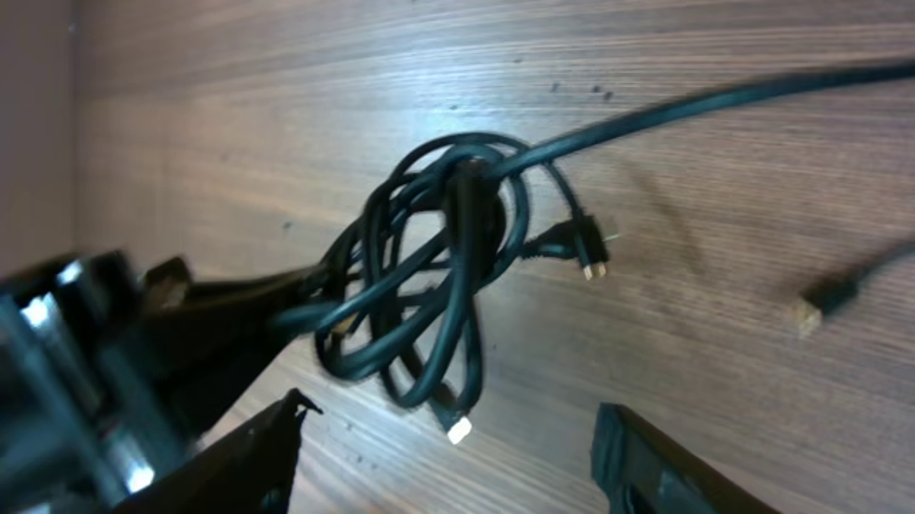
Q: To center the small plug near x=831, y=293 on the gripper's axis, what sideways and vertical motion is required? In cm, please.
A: Right by 19cm / down by 4cm.
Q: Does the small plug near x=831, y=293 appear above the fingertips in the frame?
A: Yes.
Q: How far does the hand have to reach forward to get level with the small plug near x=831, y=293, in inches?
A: 5in.
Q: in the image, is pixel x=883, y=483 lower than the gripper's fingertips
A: Yes.
